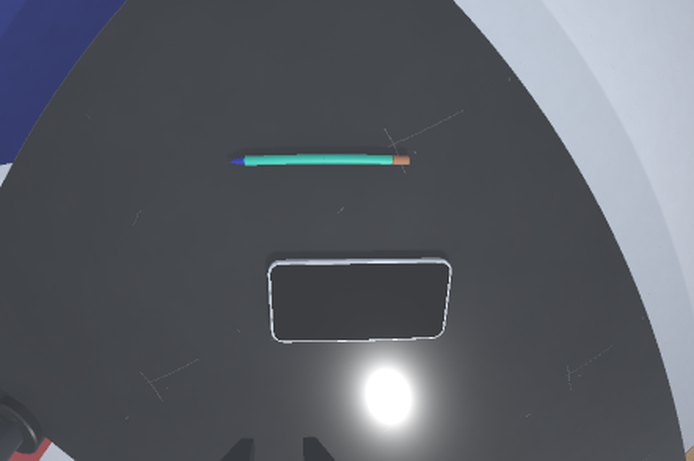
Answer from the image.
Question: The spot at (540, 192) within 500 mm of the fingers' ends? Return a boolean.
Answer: true

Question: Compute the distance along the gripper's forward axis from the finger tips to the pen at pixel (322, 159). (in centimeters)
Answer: 22.2 cm

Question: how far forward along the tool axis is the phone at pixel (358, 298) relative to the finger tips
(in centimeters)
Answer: 22.4 cm

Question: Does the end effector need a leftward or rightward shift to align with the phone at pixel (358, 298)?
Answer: right

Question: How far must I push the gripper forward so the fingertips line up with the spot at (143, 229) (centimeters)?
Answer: 23.5 cm

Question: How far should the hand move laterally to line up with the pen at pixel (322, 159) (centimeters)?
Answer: right: 2.4 cm

